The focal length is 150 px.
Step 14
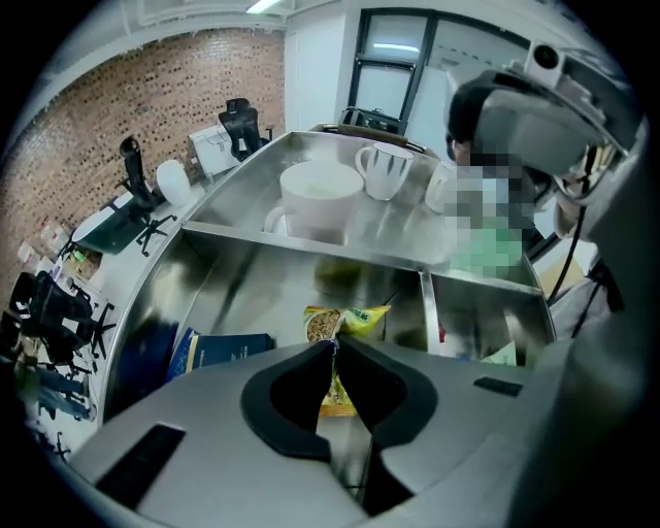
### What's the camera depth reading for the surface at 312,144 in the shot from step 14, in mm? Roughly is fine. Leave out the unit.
324

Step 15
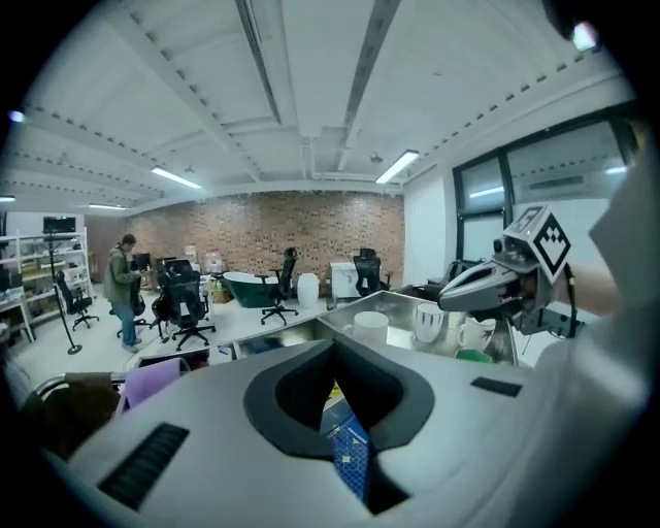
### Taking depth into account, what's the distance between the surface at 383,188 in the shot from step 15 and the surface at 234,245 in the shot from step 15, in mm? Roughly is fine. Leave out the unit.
3640

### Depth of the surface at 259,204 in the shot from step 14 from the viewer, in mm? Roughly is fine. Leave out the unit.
260

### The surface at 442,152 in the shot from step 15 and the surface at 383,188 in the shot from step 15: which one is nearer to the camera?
surface at 442,152 in the shot from step 15

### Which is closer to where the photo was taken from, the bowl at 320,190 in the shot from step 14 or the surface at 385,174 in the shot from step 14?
bowl at 320,190 in the shot from step 14

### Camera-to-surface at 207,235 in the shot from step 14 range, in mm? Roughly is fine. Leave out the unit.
125

